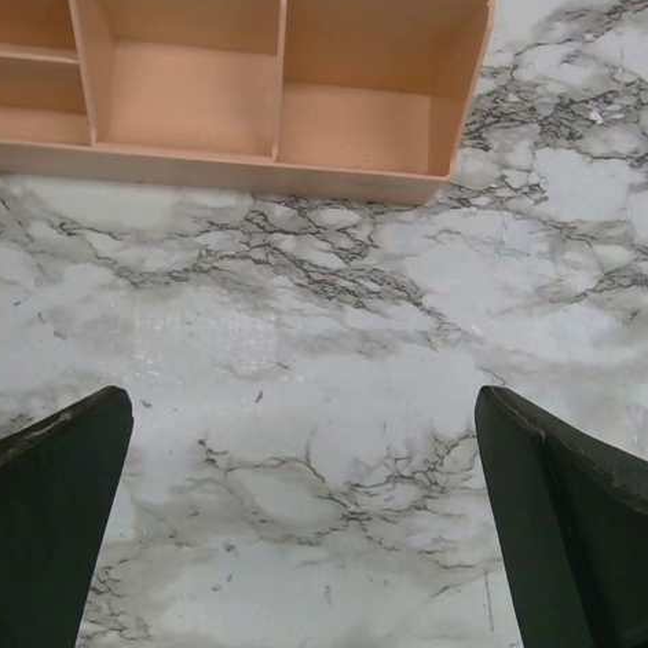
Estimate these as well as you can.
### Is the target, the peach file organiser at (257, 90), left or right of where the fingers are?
left

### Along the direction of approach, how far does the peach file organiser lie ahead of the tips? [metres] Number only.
0.19

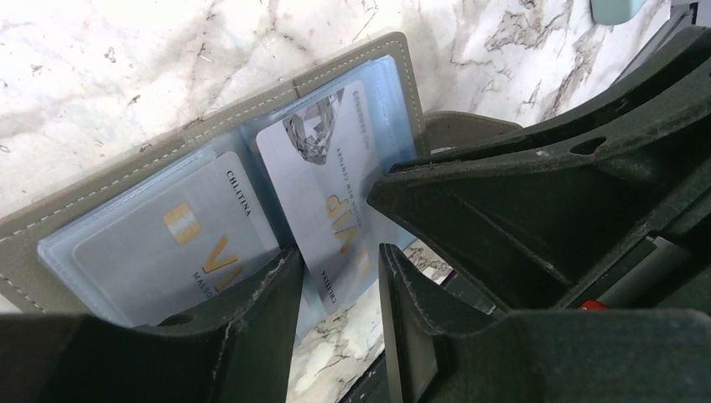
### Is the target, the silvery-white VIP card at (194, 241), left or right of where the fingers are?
left

